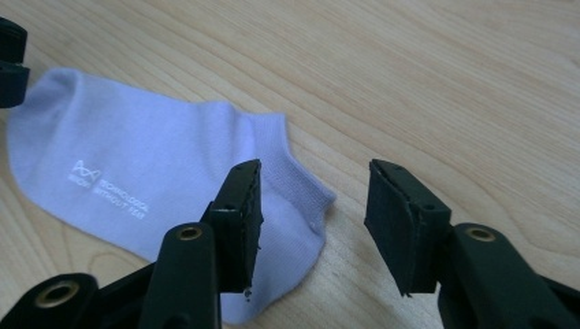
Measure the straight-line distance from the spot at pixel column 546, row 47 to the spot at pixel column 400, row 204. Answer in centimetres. approx. 16.4 centimeters
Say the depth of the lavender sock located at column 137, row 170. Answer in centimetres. approx. 14.8 centimeters
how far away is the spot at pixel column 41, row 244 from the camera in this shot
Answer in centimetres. approx. 13.9 centimeters
